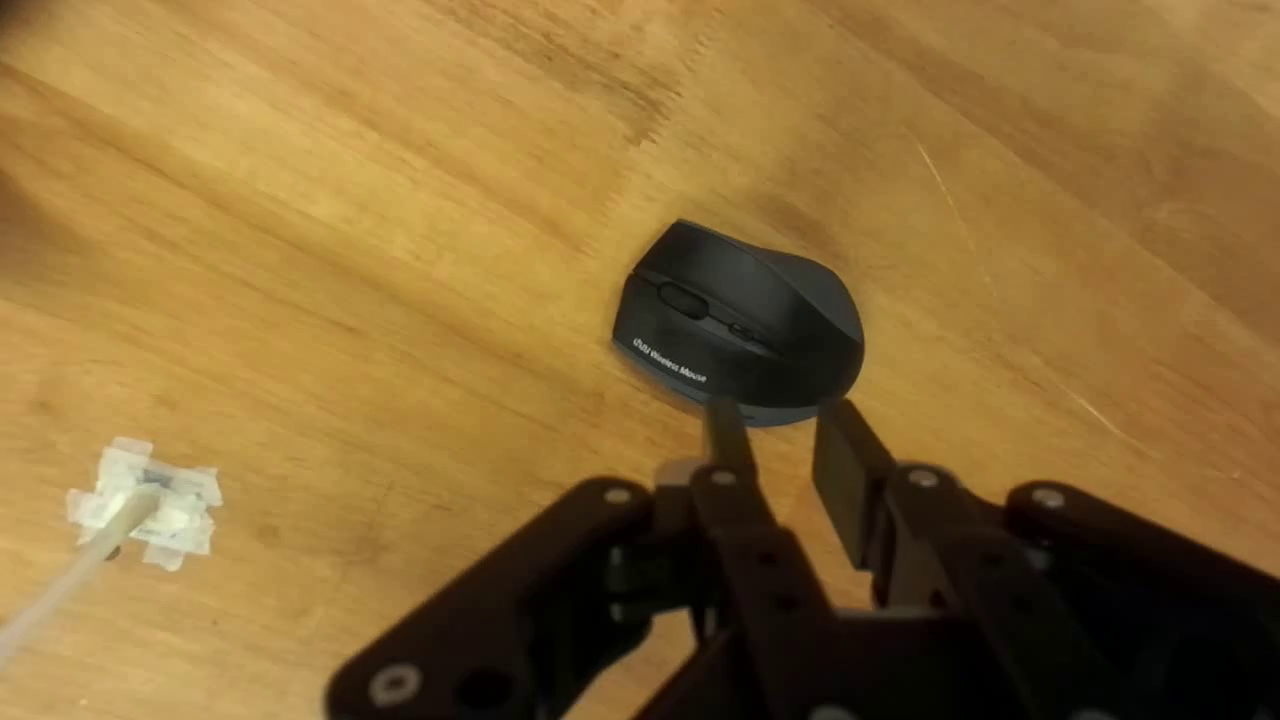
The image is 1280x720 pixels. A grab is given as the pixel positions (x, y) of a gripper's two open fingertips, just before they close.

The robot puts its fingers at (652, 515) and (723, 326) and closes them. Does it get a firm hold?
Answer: No

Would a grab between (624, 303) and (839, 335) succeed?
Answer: No

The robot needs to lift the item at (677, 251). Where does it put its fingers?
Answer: [[707, 415], [776, 220]]

